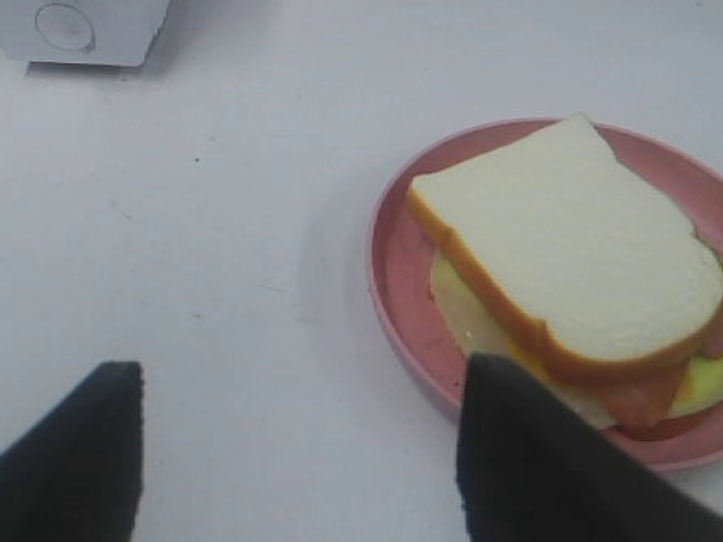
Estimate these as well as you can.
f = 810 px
Q: Could you tell me how far apart the round pink plate located at (406, 271) and the sandwich located at (572, 253) really are? Use cm. Tell me briefly.
A: About 8.6 cm.
Q: From the camera's viewpoint, is the sandwich located at (572, 253) closer in than the spot at pixel (538, 474)?
A: No.
Q: What's the depth of the spot at pixel (582, 64) in this frame? Use cm. Tell me briefly.
A: Approximately 55.1 cm.
Q: How far is it from the spot at pixel (666, 278) over to the spot at pixel (393, 218)? Use cm. Tell me briefly.
A: Looks like 13.3 cm.
Q: The spot at pixel (666, 278) is how far from the camera? Use cm. Tell me briefly.
A: Somewhere near 36.4 cm.
Q: How far are the spot at pixel (582, 64) and the spot at pixel (538, 474) from each other? Use cm. Tell me briefly.
A: roughly 50.2 cm
Q: Less than 20 cm between the lens and the round pink plate located at (406, 271)?
A: No.
Q: What depth would a depth sensor at the camera report for the spot at pixel (223, 456)? Use cm. Tell me briefly.
A: The spot at pixel (223, 456) sits about 37.1 cm away.
